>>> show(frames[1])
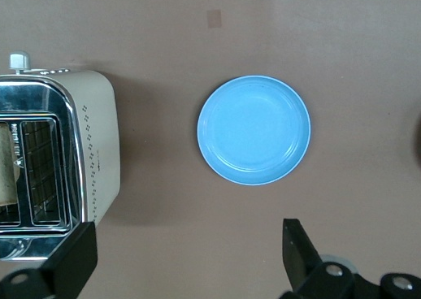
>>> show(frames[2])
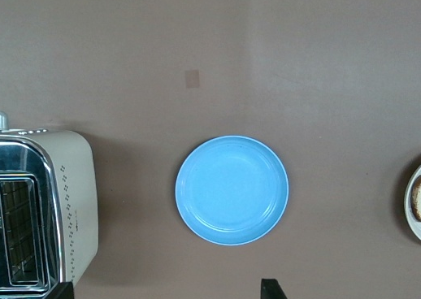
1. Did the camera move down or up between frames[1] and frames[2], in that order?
up
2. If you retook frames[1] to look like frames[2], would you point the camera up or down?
up
